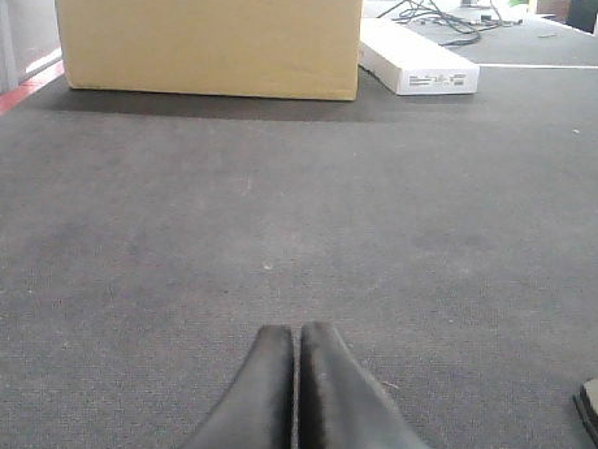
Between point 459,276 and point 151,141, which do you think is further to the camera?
point 151,141

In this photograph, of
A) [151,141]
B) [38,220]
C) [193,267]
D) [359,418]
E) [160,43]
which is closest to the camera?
[359,418]

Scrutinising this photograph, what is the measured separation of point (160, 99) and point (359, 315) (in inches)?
24.98

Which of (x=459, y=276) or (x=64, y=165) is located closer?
(x=459, y=276)

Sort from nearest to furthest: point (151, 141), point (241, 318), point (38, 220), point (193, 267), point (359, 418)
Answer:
1. point (359, 418)
2. point (241, 318)
3. point (193, 267)
4. point (38, 220)
5. point (151, 141)

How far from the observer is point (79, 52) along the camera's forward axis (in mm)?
970

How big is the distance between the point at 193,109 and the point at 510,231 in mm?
514

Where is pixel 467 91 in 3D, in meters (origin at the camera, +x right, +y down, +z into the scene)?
(0.282, -0.223, 1.074)

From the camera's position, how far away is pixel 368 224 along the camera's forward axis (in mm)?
585

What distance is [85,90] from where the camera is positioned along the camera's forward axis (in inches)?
39.49

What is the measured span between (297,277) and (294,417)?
392 millimetres

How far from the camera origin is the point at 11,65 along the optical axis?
105.7cm

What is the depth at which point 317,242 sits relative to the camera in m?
0.548

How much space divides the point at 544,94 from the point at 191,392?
2.989ft

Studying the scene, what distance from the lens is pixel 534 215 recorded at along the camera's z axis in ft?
2.025

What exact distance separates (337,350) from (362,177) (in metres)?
0.596

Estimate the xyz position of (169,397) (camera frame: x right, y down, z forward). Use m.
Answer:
(-0.073, 0.098, 0.367)

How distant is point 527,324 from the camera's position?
0.446 m

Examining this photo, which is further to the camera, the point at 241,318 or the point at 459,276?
the point at 459,276

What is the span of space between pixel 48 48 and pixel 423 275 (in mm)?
995

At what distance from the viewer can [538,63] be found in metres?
1.368

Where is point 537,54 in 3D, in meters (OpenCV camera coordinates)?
(0.547, -0.392, 1.475)

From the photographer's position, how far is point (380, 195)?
0.650 metres
